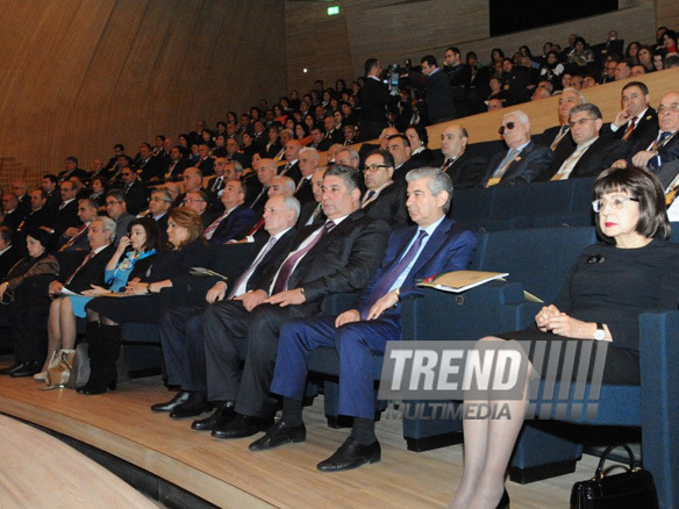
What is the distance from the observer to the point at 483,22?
38.8ft

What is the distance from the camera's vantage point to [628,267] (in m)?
1.92

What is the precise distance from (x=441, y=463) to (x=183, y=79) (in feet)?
36.3

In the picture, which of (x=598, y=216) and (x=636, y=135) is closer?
(x=598, y=216)

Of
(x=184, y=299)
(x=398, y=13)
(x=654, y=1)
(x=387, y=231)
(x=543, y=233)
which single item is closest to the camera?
(x=543, y=233)

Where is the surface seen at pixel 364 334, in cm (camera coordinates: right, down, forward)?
(8, 25, 231)

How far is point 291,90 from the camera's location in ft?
44.9

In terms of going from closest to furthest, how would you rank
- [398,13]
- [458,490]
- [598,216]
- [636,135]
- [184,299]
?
1. [458,490]
2. [598,216]
3. [184,299]
4. [636,135]
5. [398,13]

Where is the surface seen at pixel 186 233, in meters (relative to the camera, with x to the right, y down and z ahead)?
(-0.76, -0.11, 3.72)

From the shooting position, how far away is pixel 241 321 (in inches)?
112

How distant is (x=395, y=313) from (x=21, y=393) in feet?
6.94

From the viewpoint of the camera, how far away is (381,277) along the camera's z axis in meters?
2.69

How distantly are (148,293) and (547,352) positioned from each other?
2.26 m

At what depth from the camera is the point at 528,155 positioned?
4345 mm

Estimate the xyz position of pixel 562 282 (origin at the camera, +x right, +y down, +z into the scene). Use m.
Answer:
(0.69, 0.09, 2.34)

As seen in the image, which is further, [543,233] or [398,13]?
[398,13]

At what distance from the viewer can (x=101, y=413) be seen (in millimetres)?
3103

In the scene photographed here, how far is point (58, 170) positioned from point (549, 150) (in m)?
8.69

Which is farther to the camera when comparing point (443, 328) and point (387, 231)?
point (387, 231)

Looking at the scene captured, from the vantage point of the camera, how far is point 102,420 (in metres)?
2.95

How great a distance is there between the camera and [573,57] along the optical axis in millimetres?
7883

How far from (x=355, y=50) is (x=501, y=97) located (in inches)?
245

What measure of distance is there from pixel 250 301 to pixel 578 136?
222 cm
